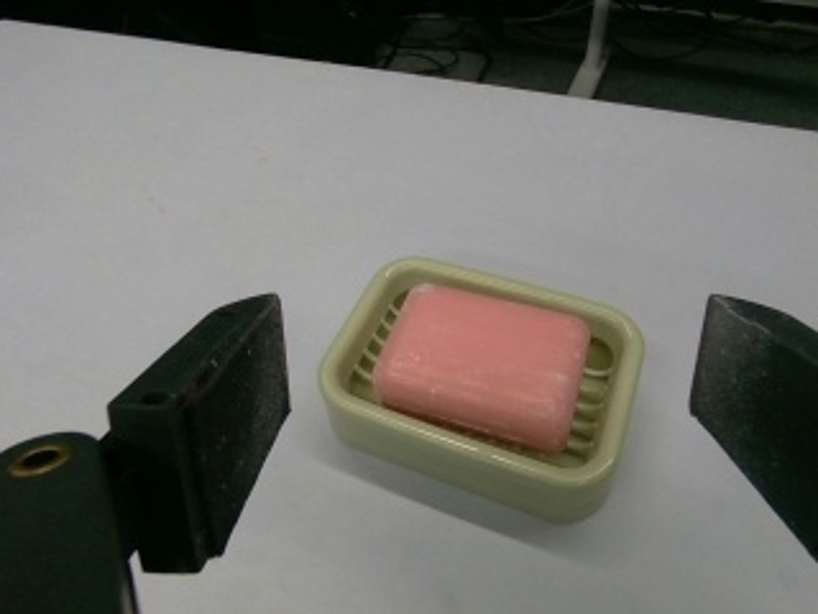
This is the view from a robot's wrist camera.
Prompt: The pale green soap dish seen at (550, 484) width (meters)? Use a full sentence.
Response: The pale green soap dish seen at (550, 484) is approximately 0.120 m in width.

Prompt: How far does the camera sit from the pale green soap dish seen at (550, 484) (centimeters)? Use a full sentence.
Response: In camera coordinates, the pale green soap dish seen at (550, 484) has a depth of 19.4 cm.

